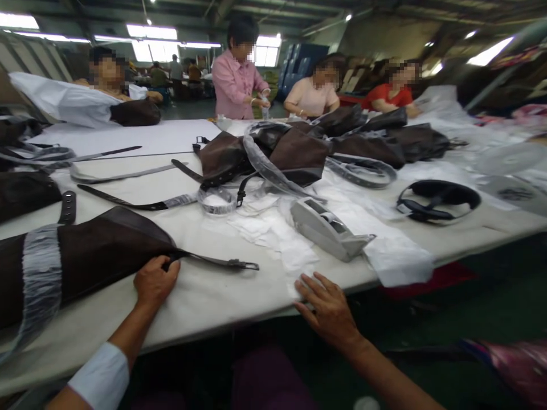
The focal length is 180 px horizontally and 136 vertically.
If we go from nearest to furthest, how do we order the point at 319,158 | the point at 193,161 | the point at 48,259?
1. the point at 48,259
2. the point at 319,158
3. the point at 193,161

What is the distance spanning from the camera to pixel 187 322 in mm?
289

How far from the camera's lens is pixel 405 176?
1.006 metres

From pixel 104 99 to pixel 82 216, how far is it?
1.047 metres

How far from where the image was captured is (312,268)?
1.470 ft

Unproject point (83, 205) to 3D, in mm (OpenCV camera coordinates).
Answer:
(-606, 1, 449)

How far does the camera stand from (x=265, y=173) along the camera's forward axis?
0.586m

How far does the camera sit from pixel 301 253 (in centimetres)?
47.7

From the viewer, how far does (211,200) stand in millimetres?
585

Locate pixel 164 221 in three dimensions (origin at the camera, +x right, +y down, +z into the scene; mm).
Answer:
(-312, 62, 456)

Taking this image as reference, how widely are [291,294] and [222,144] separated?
2.192 feet

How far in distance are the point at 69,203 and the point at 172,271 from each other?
51.5 cm

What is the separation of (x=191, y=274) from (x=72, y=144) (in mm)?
1318

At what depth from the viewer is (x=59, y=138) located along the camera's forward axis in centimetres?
79.8

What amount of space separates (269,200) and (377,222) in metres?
0.337

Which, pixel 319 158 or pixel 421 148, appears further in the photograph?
pixel 421 148

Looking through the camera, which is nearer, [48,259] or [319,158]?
[48,259]

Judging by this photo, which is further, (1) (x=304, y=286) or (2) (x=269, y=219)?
(2) (x=269, y=219)

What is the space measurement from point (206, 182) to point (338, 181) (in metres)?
0.550

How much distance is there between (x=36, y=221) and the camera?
375 millimetres

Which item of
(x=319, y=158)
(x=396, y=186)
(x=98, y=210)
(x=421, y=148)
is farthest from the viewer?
(x=421, y=148)

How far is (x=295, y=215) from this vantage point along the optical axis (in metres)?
0.531

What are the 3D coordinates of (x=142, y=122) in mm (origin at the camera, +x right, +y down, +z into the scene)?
(-887, -756, 1057)
